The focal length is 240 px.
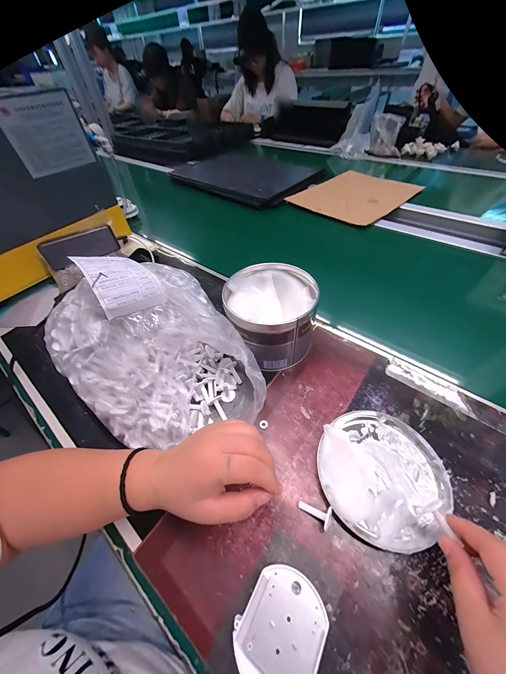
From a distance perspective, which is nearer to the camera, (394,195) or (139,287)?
(139,287)

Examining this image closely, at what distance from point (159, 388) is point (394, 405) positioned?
0.302m

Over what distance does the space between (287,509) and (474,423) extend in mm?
250

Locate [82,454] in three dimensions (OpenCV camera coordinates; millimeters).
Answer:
(-186, 129, 264)

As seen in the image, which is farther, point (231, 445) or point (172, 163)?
point (172, 163)

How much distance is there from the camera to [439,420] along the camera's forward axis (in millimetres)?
299

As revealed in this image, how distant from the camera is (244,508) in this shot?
0.197 meters

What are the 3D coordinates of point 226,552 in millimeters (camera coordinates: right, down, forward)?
(-26, 207, 232)

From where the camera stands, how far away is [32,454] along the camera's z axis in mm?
261

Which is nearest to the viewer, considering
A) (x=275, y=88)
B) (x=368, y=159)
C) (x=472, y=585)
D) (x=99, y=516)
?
(x=472, y=585)

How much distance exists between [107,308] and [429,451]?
39.7cm

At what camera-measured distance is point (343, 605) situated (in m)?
0.205

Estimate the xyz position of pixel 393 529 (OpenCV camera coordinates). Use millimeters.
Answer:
(135, 185, 232)

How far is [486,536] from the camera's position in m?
0.177

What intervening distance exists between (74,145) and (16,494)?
23.19 inches

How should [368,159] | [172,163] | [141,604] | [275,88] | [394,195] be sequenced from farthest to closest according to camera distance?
[275,88] → [172,163] → [368,159] → [394,195] → [141,604]

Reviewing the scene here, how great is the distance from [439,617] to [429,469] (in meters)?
0.116

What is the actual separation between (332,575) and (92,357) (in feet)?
1.101

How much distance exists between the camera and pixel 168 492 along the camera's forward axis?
0.203 metres

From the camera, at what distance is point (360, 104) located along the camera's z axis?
3.349 feet

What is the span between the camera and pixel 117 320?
0.293 m

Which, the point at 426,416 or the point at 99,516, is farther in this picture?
the point at 426,416

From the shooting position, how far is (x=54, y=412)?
0.343m
